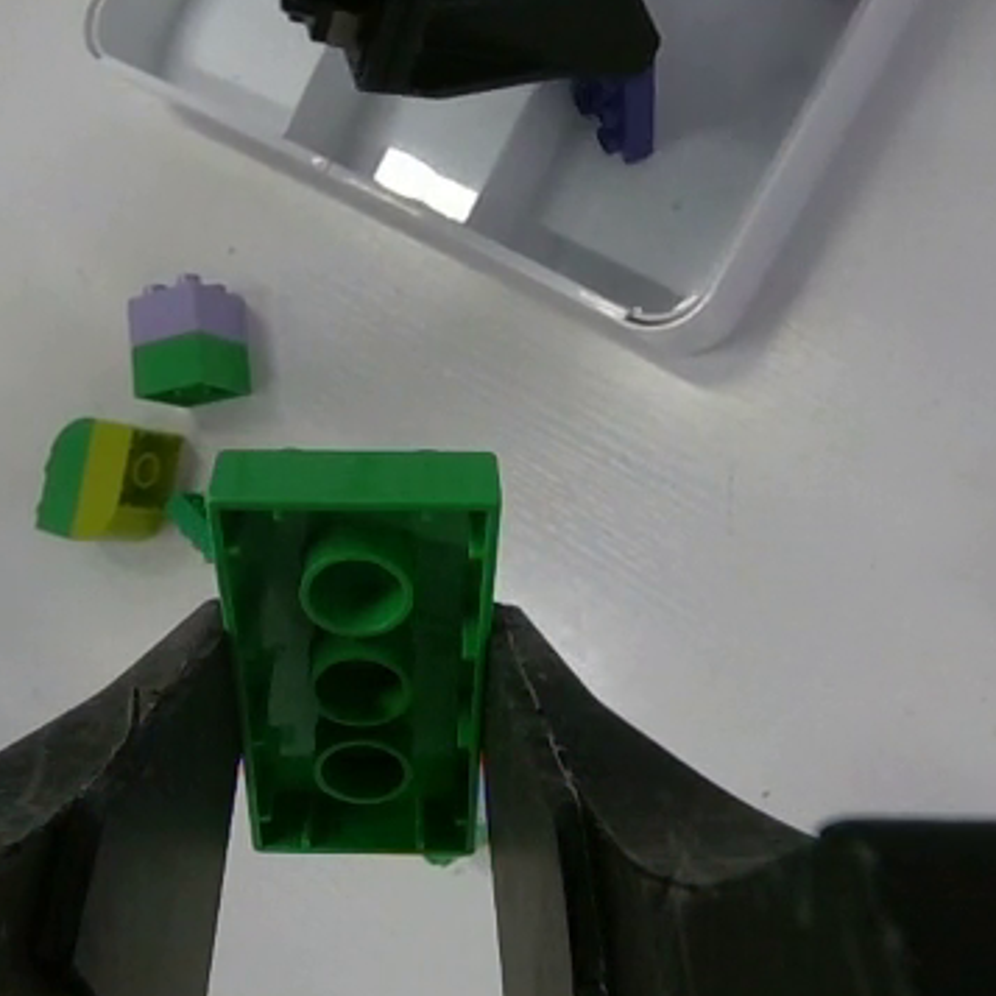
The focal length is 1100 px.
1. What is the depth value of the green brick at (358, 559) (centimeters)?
12.3 centimeters
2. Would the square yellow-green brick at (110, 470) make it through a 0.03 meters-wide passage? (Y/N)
N
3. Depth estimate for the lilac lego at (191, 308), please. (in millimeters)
400 millimeters
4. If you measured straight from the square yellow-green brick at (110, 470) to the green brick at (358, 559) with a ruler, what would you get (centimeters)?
30.8 centimeters
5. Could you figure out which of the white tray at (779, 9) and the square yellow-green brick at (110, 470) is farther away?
The square yellow-green brick
